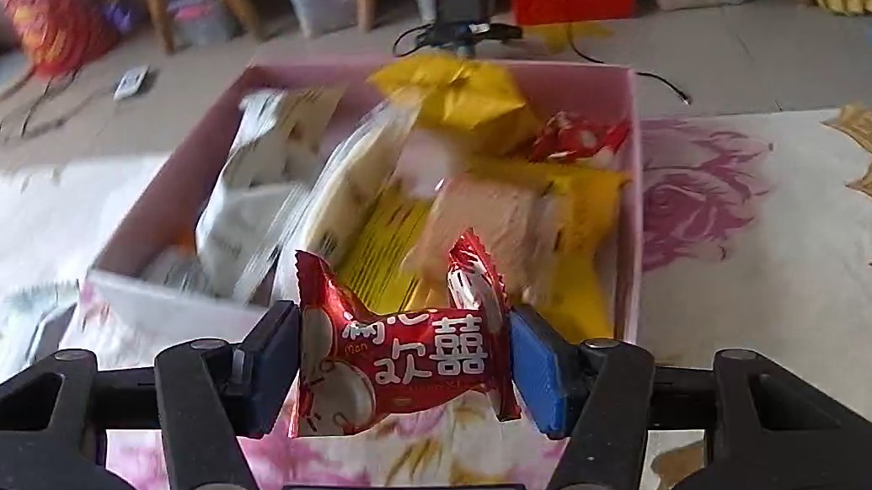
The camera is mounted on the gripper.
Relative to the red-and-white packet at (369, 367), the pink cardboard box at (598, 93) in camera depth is farther.
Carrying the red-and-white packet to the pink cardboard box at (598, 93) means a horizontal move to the right in the frame.
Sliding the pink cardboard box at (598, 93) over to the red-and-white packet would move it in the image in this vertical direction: down.
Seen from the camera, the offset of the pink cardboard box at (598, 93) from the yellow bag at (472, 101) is 8.1 centimetres to the right, 1.3 centimetres up and 6.7 centimetres forward.
